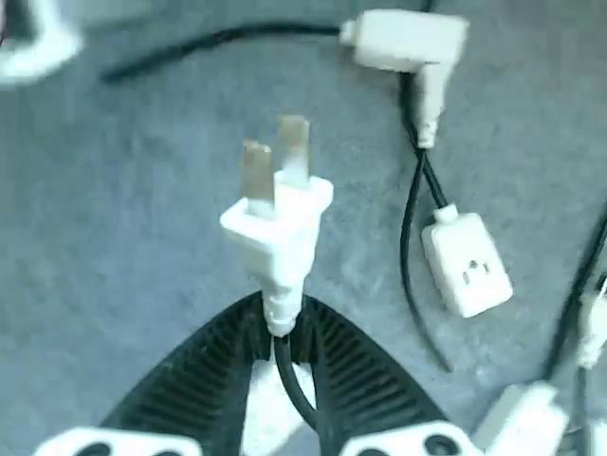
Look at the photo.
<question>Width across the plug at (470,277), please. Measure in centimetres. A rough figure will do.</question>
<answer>3 centimetres.</answer>
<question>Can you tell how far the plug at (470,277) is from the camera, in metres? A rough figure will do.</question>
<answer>0.22 metres.</answer>
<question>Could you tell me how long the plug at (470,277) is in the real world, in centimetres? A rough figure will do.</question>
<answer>6 centimetres.</answer>
